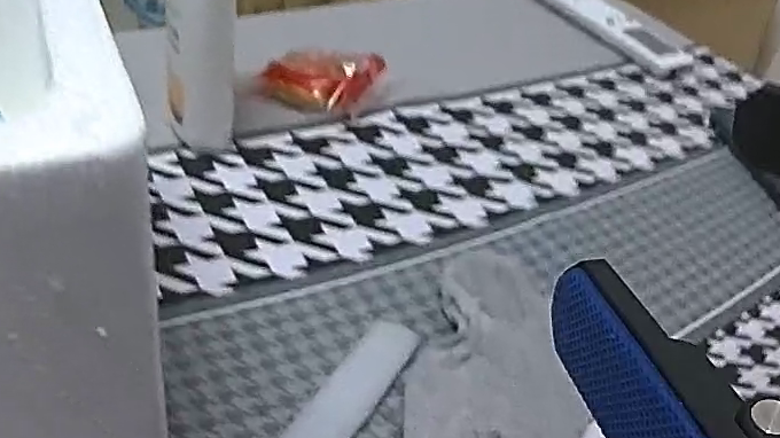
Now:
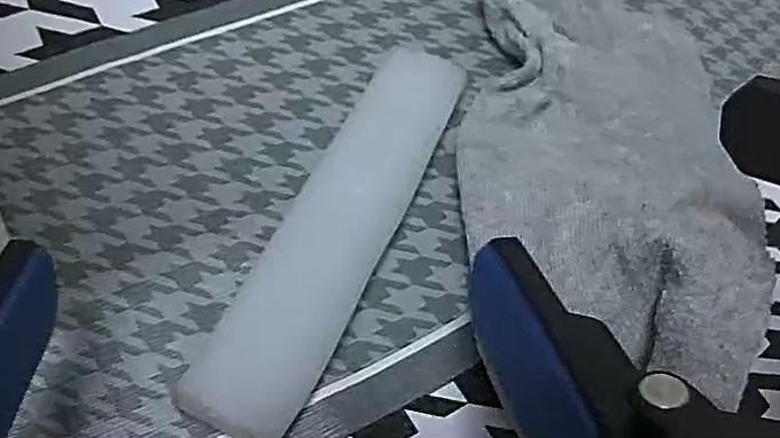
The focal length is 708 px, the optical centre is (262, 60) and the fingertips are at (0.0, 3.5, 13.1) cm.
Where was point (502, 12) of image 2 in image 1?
[451, 298]
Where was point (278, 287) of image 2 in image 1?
out of view
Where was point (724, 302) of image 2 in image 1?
out of view
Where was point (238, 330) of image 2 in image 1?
out of view
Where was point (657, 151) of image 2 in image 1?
[529, 385]
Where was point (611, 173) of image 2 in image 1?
[499, 396]
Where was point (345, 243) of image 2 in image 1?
[334, 428]
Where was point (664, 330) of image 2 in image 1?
out of view
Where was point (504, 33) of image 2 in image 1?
[449, 312]
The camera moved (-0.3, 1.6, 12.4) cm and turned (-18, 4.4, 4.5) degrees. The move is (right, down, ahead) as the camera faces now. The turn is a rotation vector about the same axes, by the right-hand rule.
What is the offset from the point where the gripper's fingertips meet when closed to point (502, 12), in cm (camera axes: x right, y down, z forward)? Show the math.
In image 1: (451, 298)
Lens distortion: too large to triangulate
Depth ~ 18.4 cm
Right of the camera ~ 6.5 cm
Down from the camera ~ -1.3 cm
Offset = (right, down, depth) - fingertips = (6.5, -1.3, 18.4) - (0.0, 3.5, 13.1) = (6.5, -4.8, 5.3) cm
If I closed now, would that point be between the fingertips? no
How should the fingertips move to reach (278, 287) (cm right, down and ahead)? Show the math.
In image 1: out of view, so can't triangulate
Depth ~ 12.8 cm
Right of the camera ~ 0.3 cm
Down from the camera ~ 4.3 cm
Offset = (right, down, depth) - fingertips = (0.3, 4.3, 12.8) - (0.0, 3.5, 13.1) = (0.3, 0.8, -0.3) cm
If I closed now, would that point be between the fingertips? yes
